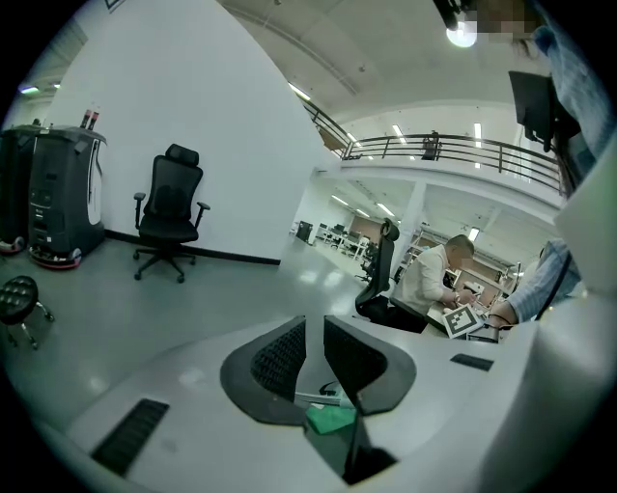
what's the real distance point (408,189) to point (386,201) It's about 191.6 centimeters.
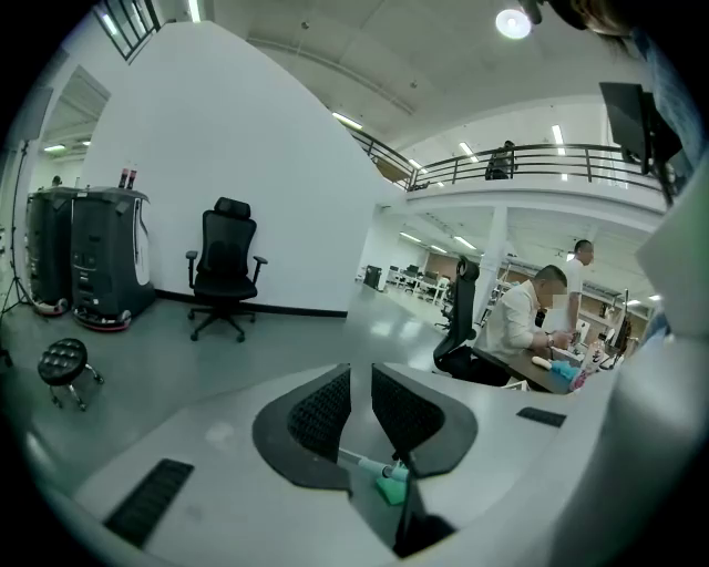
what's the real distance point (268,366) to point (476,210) It's about 389.2 centimeters.
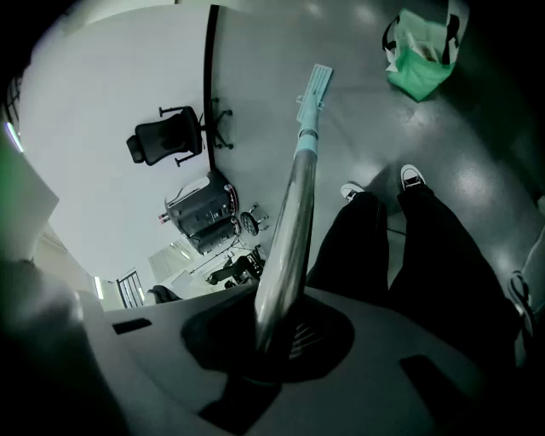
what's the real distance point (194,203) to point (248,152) It's about 111.7 centimeters.
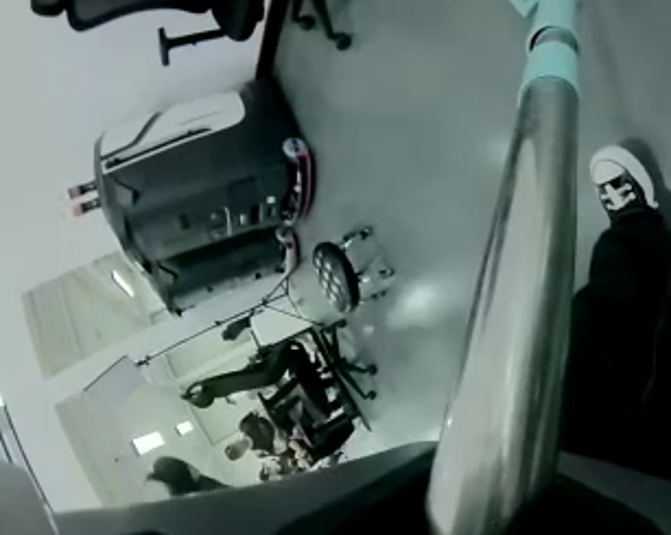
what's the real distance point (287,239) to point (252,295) It's about 61.2 centimeters.
